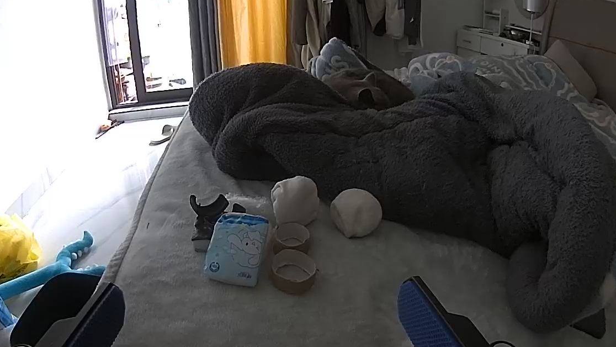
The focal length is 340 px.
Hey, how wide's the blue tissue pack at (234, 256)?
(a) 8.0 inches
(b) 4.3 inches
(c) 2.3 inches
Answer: (c) 2.3 inches
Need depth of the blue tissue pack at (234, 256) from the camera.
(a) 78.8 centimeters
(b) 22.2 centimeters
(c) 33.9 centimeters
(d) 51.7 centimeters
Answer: (c) 33.9 centimeters
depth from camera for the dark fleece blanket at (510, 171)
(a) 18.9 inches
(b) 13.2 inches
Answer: (b) 13.2 inches
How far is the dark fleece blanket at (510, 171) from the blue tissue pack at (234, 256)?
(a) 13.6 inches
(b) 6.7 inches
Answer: (a) 13.6 inches
